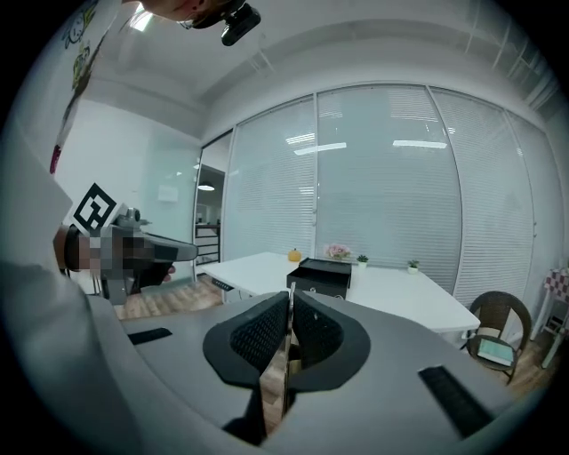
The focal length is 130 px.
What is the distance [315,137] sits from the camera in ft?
3.306

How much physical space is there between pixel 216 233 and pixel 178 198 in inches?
40.75

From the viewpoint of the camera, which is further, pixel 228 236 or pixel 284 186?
pixel 228 236

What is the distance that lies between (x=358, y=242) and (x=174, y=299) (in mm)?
2267

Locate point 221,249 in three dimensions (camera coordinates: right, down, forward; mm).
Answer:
(-790, 292, 1522)

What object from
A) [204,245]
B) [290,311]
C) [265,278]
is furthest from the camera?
[204,245]

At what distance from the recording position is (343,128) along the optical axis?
0.891 metres

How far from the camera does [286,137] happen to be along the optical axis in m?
1.149

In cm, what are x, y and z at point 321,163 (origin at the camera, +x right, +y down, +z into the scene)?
(27.0, -48.1, 98.1)

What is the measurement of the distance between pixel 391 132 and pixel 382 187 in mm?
449

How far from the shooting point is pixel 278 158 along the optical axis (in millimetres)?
1179

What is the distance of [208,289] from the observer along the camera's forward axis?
6.002ft

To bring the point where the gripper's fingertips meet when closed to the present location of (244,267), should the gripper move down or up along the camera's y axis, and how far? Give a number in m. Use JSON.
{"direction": "down", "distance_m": 0.195}

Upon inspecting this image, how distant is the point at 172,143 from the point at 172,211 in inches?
43.04

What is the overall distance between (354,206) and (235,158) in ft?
4.751

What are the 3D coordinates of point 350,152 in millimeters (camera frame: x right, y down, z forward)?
(474, -542, 871)

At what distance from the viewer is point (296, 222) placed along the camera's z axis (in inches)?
41.97

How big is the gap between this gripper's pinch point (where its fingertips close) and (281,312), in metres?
0.022

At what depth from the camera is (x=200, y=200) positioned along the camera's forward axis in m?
2.151

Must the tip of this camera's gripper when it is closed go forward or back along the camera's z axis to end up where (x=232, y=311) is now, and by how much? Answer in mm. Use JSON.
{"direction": "back", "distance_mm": 36}

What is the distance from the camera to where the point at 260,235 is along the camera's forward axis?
123.6 centimetres

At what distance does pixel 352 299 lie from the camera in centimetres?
42.6

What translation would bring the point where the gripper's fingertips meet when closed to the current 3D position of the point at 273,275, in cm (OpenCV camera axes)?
(-6.2, 20.3, 55.7)

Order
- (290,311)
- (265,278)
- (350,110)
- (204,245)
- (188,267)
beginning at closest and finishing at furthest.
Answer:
(290,311)
(265,278)
(350,110)
(188,267)
(204,245)

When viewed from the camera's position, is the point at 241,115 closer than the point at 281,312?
No

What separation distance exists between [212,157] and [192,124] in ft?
2.450

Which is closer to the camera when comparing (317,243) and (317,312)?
(317,312)
